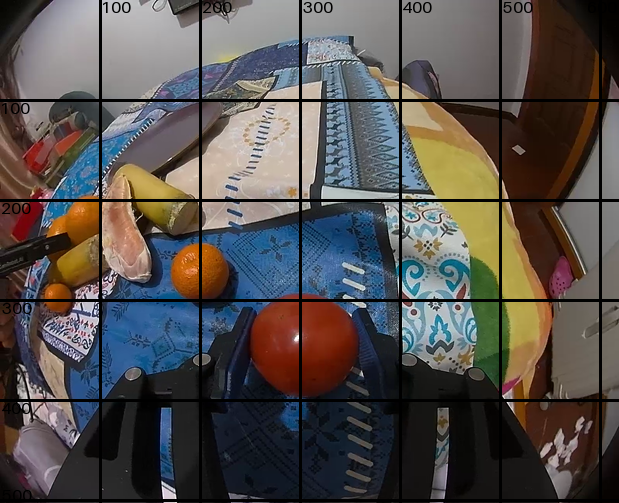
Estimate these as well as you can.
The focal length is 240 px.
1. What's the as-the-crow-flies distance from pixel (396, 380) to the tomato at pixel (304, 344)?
About 3.7 cm
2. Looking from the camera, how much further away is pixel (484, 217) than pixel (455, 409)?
About 10.4 cm
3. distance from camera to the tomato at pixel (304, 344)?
About 8.8 cm
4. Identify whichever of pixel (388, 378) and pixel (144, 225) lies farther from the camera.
Pixel (144, 225)
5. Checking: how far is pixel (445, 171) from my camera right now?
About 17.8 cm
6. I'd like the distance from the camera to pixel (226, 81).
About 42.5 cm
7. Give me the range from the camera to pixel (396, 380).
About 6.7 cm
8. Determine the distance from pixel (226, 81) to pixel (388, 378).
About 60.6 cm
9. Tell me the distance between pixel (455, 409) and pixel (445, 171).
About 19.2 cm
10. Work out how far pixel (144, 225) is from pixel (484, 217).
About 30.2 cm
